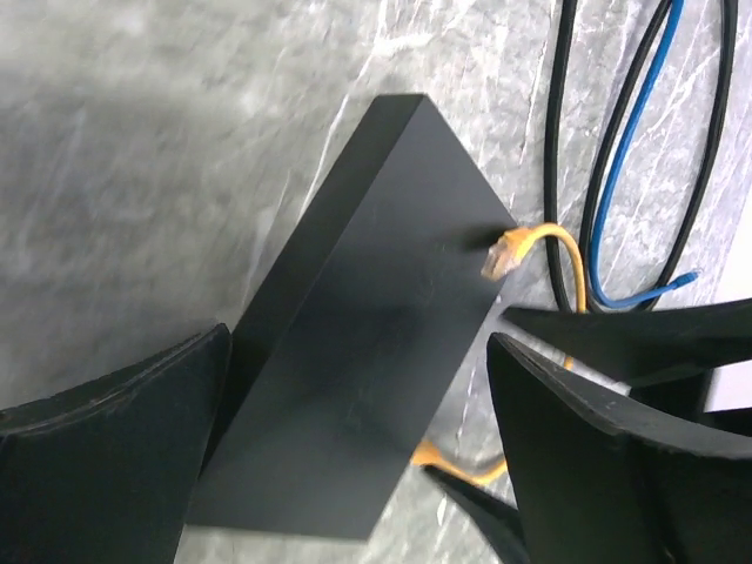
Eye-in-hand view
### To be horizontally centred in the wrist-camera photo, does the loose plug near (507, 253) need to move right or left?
left

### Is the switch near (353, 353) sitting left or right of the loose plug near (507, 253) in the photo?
left

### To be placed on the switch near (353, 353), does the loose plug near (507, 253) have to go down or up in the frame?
down

